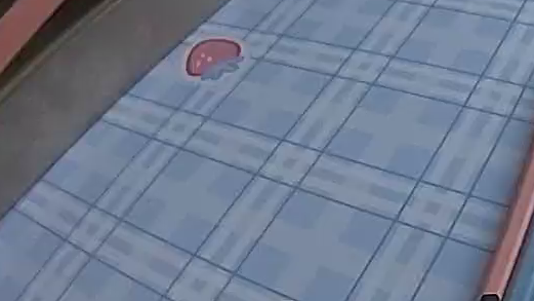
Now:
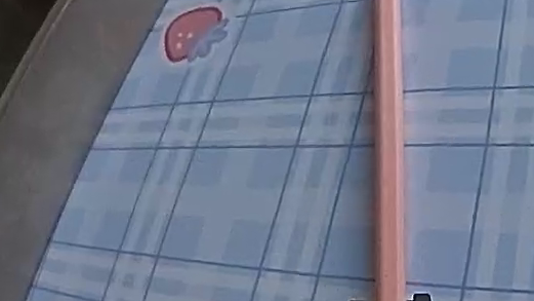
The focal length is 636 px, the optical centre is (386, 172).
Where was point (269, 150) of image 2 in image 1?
[234, 170]
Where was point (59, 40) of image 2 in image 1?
[106, 24]
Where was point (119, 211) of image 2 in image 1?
[104, 175]
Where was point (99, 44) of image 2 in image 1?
[136, 39]
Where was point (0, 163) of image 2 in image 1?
[25, 102]
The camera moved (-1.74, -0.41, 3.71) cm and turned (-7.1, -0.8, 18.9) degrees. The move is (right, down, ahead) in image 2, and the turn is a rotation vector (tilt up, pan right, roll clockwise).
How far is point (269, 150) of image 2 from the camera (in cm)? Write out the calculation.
Same point in image 1: (234, 170)
Lens distortion: small
With the camera's turn undone = (234, 170) rotated by (7.1, 0.8, -18.9) degrees = (237, 140)
Disparity in x = 237 - 269 = -32 px
Pixels from centre = 237 - 386 = -149 px
Depth = (focal length * move right - pixels from centre * move ahead) / disparity = (636 * (-1.74) - (-149) * 3.71) / (-32) = (-1106.64 - (-552.79)) / (-32) = -553.85 / (-32) = 17.3 cm
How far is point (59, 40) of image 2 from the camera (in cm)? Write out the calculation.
Same point in image 1: (106, 24)
Lens distortion: too large to triangulate
Depth ≈ 17.8 cm
